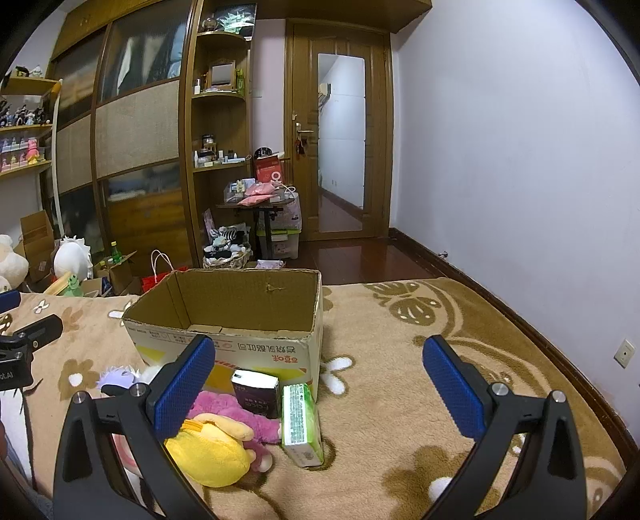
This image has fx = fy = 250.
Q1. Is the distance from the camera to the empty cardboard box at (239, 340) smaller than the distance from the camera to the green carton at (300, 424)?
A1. nope

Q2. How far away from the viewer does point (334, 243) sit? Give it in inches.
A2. The estimated depth of point (334, 243) from the camera is 84.5 in.

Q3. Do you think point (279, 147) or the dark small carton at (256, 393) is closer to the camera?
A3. Of point (279, 147) and the dark small carton at (256, 393), the lower depth value goes to the dark small carton at (256, 393).

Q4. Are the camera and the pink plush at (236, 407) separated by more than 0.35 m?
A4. nope

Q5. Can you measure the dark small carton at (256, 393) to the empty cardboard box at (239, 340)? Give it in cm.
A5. The segment joining the dark small carton at (256, 393) and the empty cardboard box at (239, 340) has a length of 6.0 cm.

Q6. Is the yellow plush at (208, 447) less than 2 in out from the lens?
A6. nope

